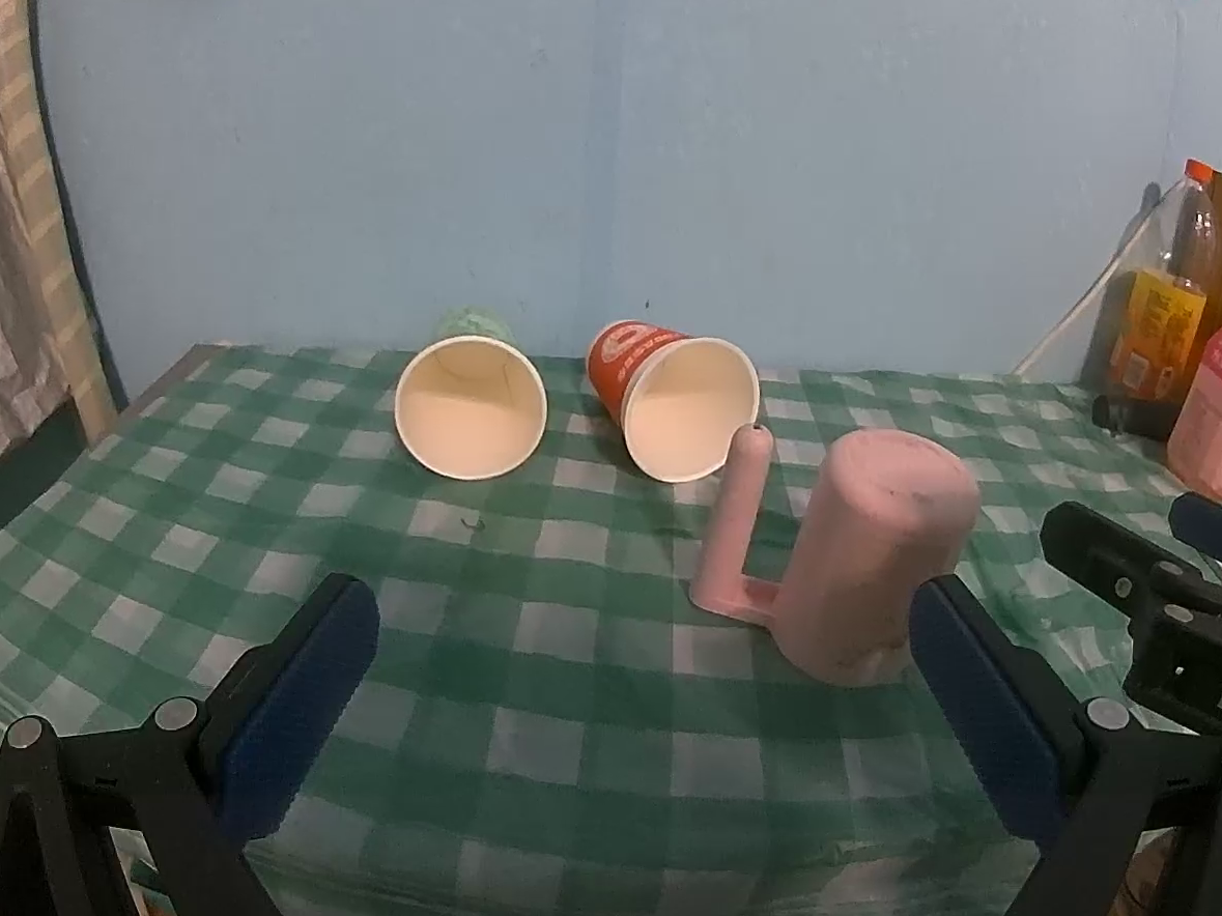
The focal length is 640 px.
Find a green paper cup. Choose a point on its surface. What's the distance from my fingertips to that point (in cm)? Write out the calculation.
Where the fingertips would meet: at (638, 557), depth ≈ 13.1 cm
Green paper cup: at (469, 409), depth ≈ 39.1 cm
Ahead = object depth − fingertip depth = 39.1 − 13.1 = 26.0 cm
Right of the fingertips ≈ -10.7 cm
Down from the fingertips ≈ -2.3 cm
Straight-line distance = √(ahead² + right² + down²) = √(26.0² + (-10.7)² + (-2.3)²) = 28.2 cm
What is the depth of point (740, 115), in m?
0.447
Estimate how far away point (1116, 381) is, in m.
0.526
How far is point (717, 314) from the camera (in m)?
0.523
